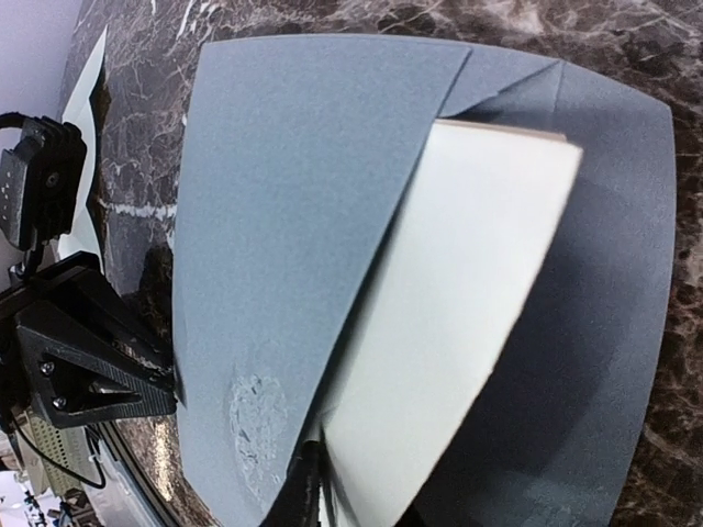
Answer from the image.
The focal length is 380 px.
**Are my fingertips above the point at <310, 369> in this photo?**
No.

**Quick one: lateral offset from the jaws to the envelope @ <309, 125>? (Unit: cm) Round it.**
Around 1cm to the left.

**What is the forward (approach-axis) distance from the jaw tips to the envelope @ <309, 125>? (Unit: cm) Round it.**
4cm from the fingertips.

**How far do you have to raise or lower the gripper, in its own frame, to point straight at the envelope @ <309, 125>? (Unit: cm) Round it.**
The gripper should go 8cm up.

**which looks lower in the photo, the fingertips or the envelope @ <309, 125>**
In the photo, the fingertips appear lower than the envelope @ <309, 125>.

